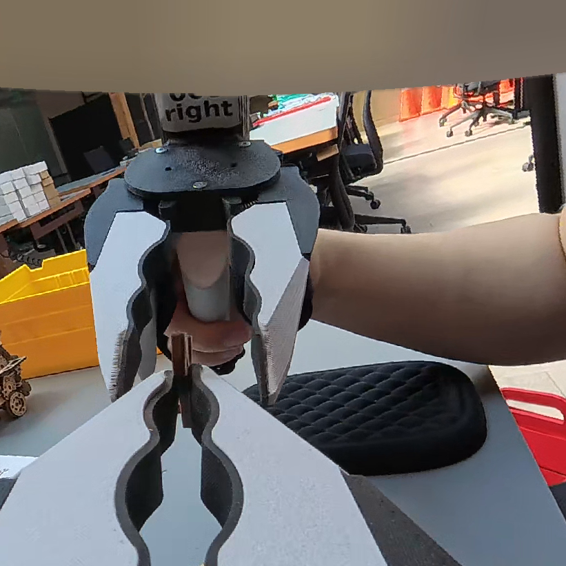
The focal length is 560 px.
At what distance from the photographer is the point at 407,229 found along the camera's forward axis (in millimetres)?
3633

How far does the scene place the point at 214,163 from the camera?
278 mm

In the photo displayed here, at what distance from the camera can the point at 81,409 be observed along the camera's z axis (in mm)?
527

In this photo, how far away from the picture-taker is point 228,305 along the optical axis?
0.286m

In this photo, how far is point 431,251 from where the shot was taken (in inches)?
16.40

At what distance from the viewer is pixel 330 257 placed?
1.281 ft

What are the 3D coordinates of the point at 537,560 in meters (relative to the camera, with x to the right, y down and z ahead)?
(0.121, 0.134, 0.267)

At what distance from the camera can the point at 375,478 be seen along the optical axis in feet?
1.135

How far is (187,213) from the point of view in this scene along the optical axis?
0.262 m

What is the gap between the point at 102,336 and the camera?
19.2 cm
